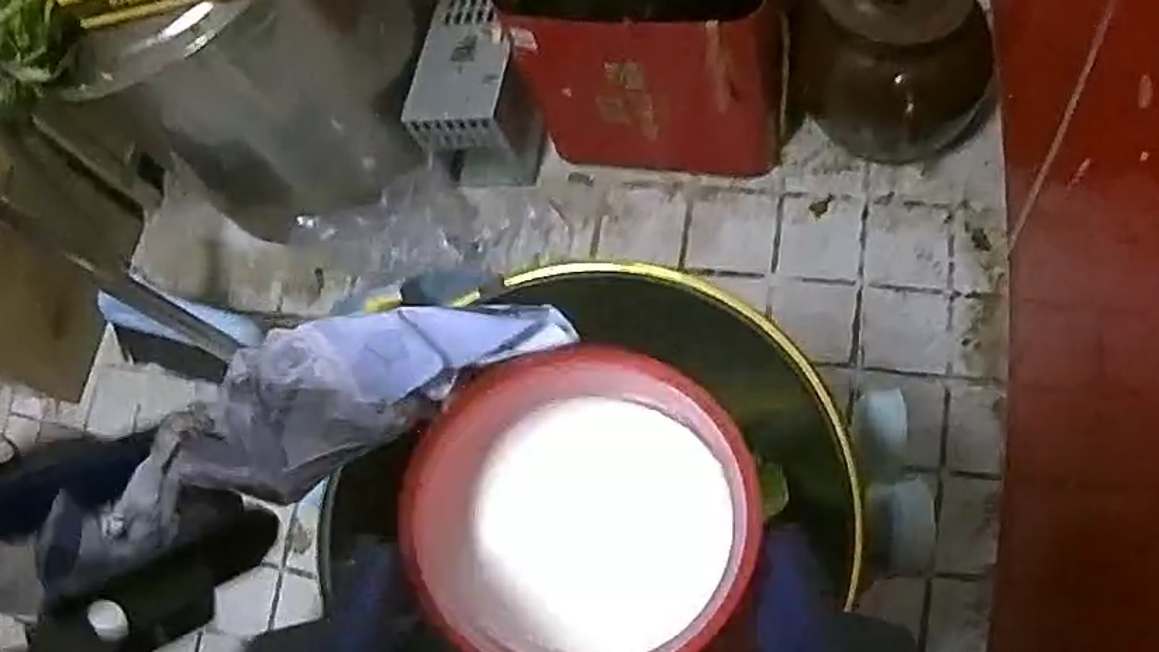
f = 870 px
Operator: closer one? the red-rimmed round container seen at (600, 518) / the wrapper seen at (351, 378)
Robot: the red-rimmed round container
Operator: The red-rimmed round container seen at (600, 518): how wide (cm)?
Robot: 5.1 cm
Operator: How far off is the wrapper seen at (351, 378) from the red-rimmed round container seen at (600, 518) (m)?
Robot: 0.078 m
